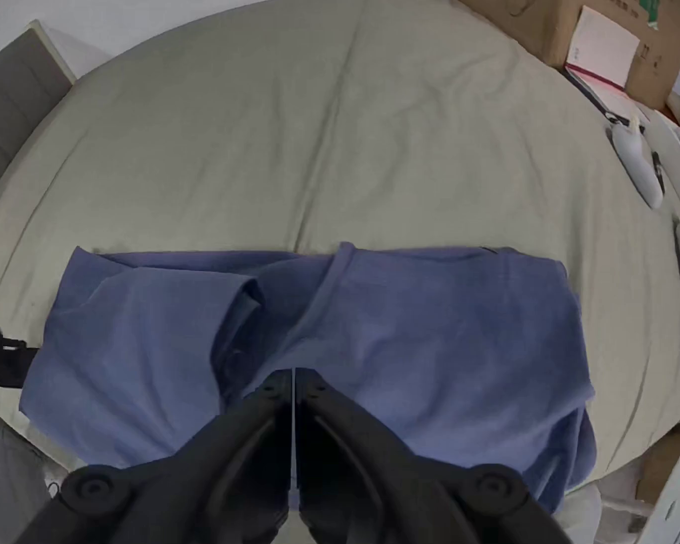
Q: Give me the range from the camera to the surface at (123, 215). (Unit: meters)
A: 0.243 meters
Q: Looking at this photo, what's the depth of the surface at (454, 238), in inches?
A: 8.4 inches
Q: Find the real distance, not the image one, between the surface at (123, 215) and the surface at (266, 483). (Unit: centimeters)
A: 30.4 centimeters
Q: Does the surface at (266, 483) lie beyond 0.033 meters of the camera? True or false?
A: true
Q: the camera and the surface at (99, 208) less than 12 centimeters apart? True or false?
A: false
